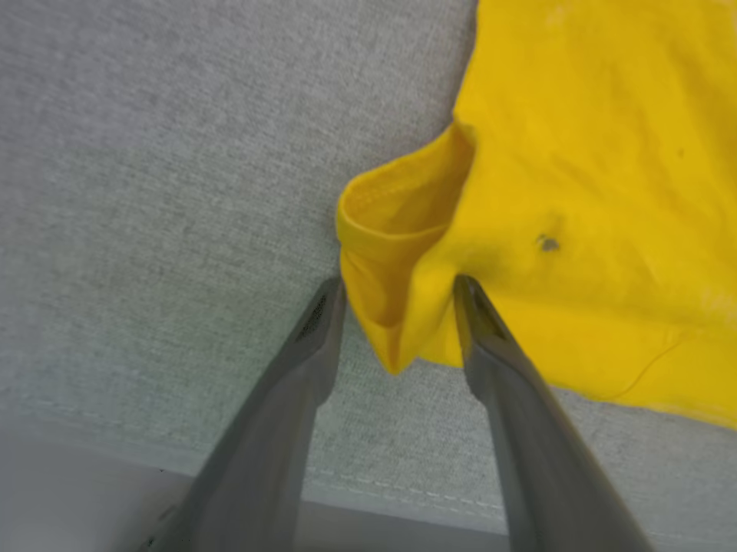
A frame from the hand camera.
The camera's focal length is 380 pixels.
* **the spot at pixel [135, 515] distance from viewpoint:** 112 mm
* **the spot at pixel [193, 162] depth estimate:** 98 mm
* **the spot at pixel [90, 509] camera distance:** 109 mm
